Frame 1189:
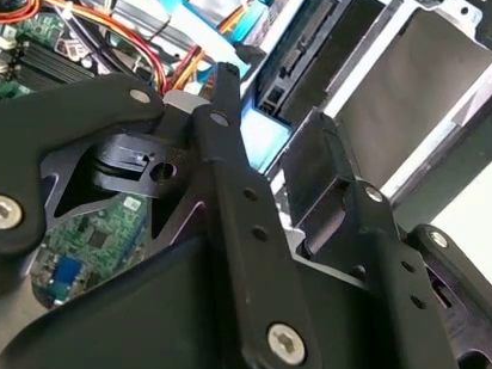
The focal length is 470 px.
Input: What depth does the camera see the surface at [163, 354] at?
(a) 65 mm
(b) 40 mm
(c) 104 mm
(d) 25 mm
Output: (a)
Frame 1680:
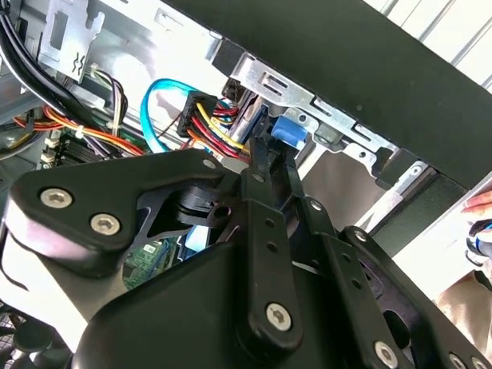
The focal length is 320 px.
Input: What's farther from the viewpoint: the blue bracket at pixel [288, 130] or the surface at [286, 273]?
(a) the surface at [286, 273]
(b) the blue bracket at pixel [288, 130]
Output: (b)
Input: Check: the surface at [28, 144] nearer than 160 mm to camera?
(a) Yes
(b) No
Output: (b)
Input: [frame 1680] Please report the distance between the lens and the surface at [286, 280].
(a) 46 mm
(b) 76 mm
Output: (b)
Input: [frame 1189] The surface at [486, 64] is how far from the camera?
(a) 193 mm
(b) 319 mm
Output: (a)
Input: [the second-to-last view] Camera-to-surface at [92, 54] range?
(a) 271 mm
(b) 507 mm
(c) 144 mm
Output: (a)
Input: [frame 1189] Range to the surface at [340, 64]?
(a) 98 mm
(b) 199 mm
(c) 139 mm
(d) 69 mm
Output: (b)
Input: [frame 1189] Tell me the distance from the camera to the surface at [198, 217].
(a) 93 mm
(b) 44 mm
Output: (a)
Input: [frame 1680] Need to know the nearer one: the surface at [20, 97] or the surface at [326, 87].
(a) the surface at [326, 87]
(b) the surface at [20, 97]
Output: (a)
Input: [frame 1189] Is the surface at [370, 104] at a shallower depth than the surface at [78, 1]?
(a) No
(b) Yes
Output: (a)
